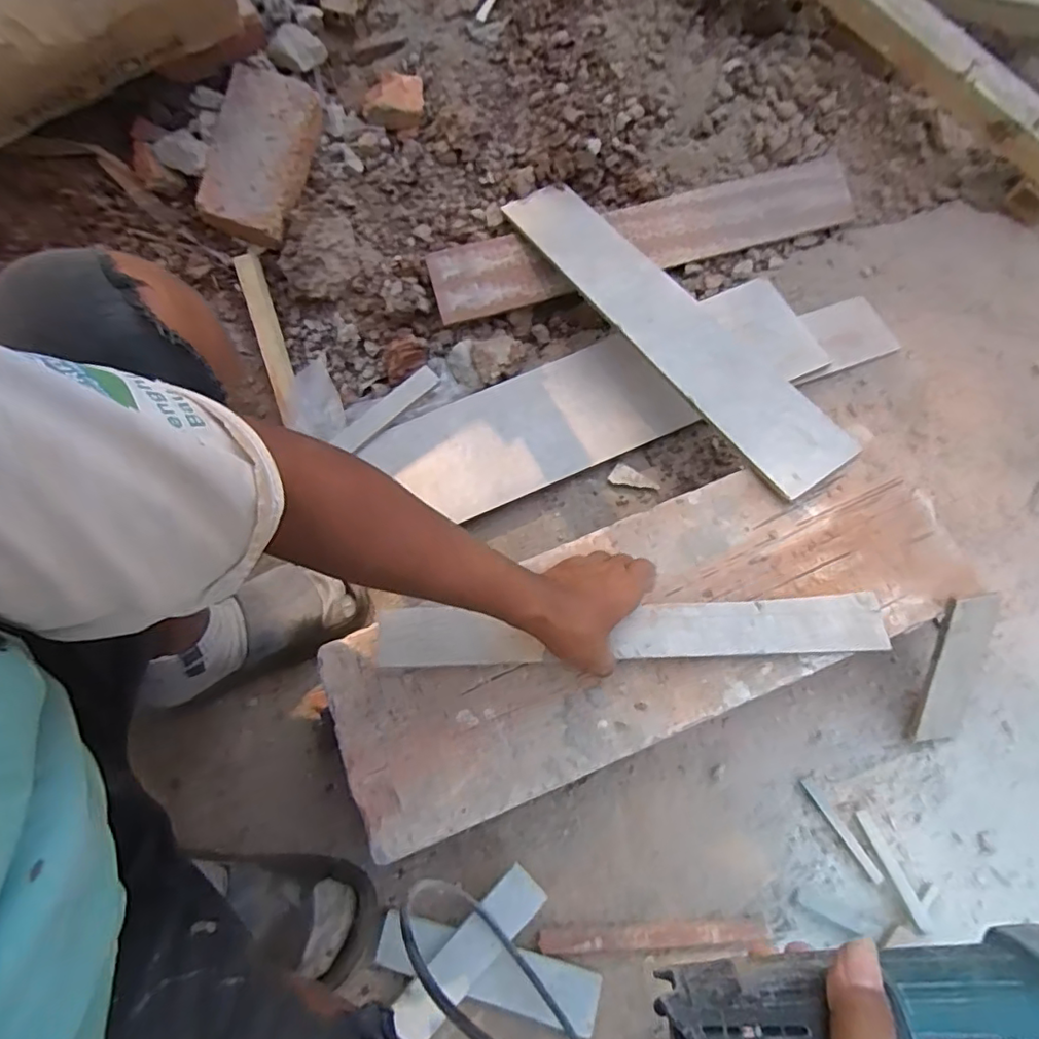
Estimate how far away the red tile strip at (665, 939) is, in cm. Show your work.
Edge pixels: (536, 942), (768, 932)
Actual size ≈ 20.6 cm
Apparent size = √((768 - 536)² + (942 - 932)²) = 232 px
Focal length ≈ 590 px
Distance = focal length · actual size / apparent size = 590 · 20.6 / 232 = 52.4 cm
